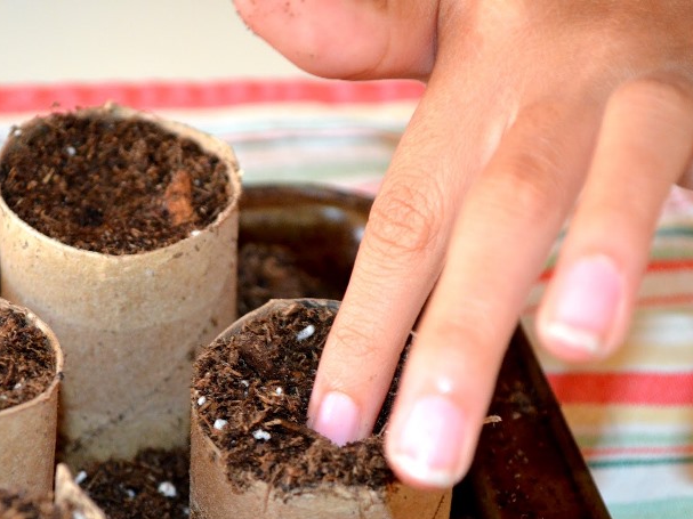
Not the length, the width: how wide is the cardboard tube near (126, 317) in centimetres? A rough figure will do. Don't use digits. Four centimetres
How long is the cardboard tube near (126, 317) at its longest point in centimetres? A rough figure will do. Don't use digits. Six centimetres
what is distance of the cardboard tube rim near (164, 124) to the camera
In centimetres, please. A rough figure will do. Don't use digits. Thirty-two centimetres
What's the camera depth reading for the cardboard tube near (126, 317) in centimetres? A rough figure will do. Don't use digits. Twenty-nine centimetres
